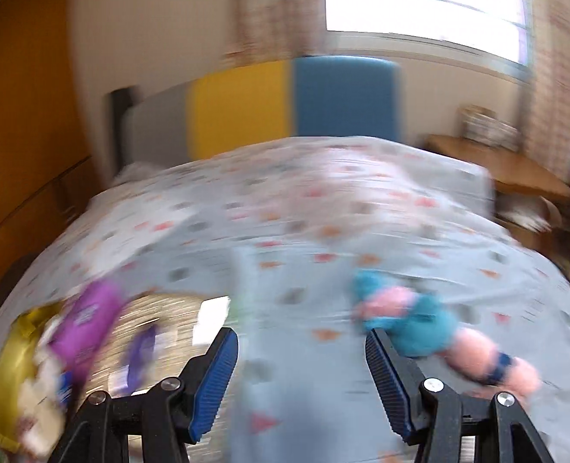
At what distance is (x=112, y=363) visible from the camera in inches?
7.00

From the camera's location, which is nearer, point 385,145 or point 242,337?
point 242,337

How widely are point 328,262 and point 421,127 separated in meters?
1.011

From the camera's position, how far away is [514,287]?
301mm

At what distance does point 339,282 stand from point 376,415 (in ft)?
0.626

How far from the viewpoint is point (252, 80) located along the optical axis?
0.834 m

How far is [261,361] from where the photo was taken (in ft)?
0.919

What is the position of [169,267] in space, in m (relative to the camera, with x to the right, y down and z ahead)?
(-0.212, 0.060, 0.448)

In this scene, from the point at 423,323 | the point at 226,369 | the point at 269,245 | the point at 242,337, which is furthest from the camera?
the point at 269,245

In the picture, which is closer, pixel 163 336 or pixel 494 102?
pixel 163 336

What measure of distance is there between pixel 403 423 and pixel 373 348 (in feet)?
0.141

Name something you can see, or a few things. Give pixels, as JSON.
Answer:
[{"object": "wooden desk", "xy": [523, 175]}]

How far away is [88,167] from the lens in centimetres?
124.9

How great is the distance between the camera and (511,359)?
7.27 inches

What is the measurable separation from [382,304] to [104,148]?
168.9cm

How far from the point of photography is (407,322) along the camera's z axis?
24.3 centimetres

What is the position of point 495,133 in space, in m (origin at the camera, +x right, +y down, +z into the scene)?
(0.959, -0.494, 0.883)

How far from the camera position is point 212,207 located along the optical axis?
0.646 m
